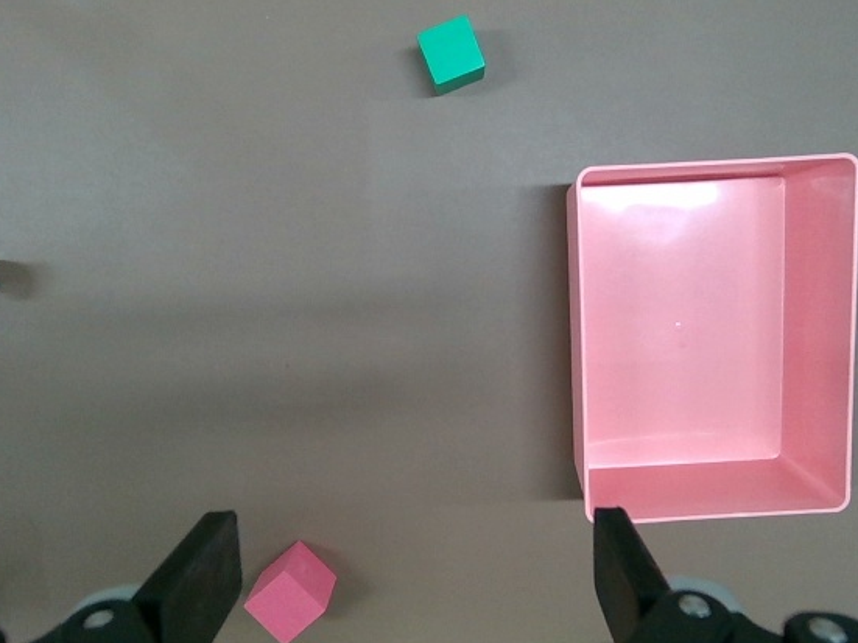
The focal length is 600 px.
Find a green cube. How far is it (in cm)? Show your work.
Pixel: (450, 50)
Opposite edges: (441, 24), (463, 84)
Span in the image = √((463 - 441)² + (84 - 24)²) = 64 px
Actual span ≈ 5.5 cm
Distance from the camera = focal length × actual span / span in the image = 600 × 5.5 / 64 = 51.6 cm
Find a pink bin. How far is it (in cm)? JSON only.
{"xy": [713, 268], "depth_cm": 61.3}
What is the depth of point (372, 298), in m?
0.623
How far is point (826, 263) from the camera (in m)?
0.550
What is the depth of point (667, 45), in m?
0.585
